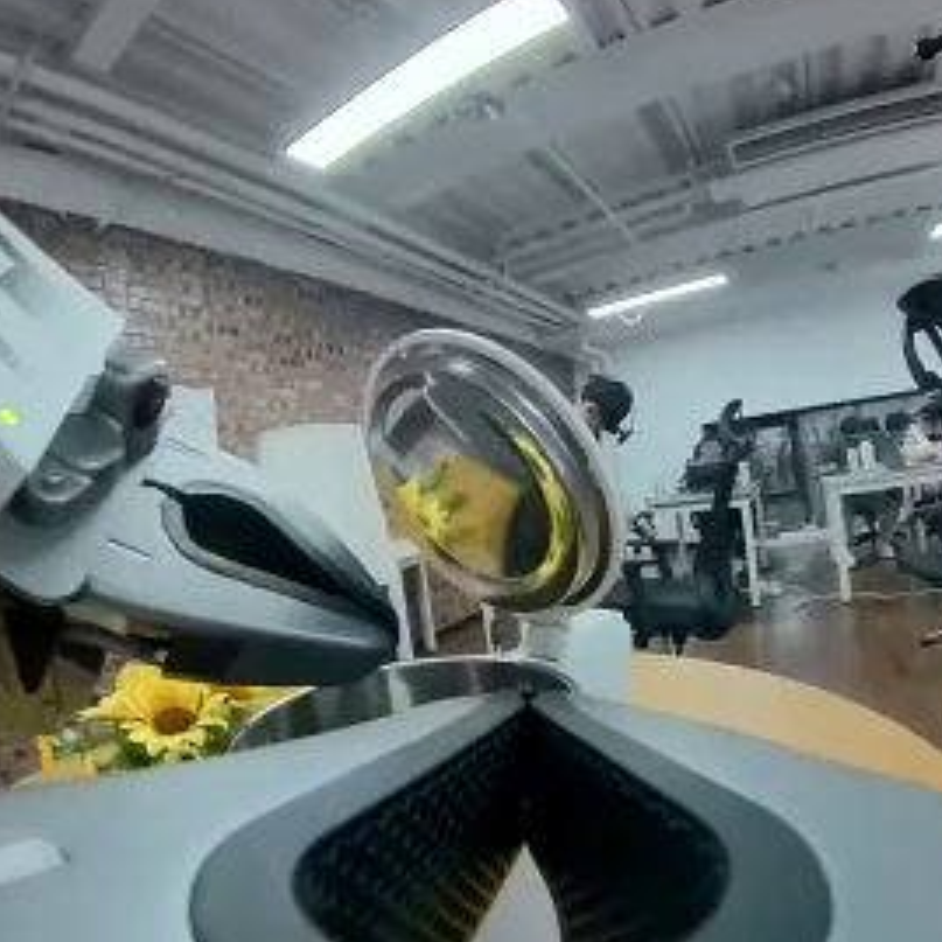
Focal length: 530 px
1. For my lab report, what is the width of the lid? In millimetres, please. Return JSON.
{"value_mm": 122}
